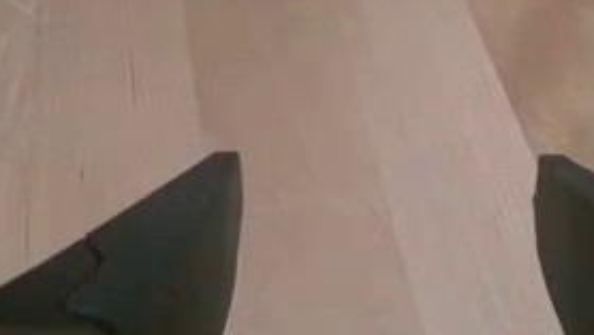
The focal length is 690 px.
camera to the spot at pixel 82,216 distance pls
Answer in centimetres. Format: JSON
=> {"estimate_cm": 18.3}
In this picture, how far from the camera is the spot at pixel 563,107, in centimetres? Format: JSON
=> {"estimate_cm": 20.3}
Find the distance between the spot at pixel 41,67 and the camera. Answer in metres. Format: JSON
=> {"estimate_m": 0.207}
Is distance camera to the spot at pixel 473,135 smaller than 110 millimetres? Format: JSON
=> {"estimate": false}
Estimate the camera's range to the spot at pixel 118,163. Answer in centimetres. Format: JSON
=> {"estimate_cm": 19.0}
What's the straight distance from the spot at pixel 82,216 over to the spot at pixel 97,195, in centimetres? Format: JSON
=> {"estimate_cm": 0.7}
